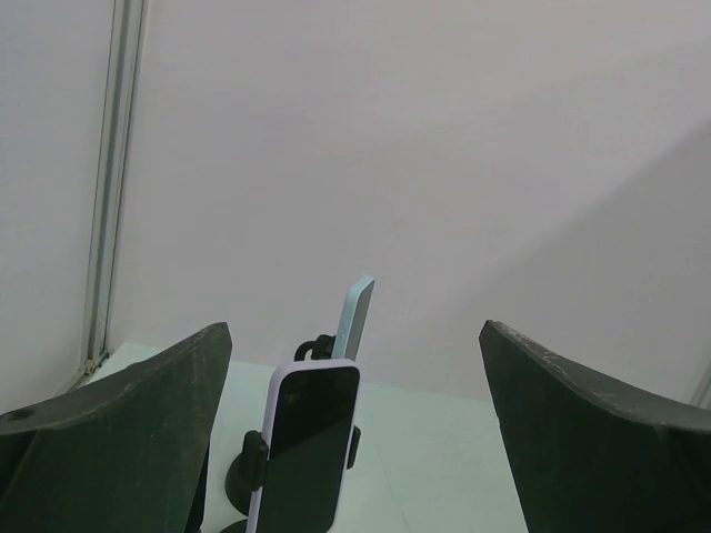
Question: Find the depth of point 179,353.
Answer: 11.4 centimetres

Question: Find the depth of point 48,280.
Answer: 55.0 centimetres

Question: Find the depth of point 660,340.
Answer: 86.2 centimetres

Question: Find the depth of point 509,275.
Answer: 77.9 centimetres

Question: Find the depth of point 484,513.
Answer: 55.8 centimetres

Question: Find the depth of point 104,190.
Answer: 63.8 centimetres

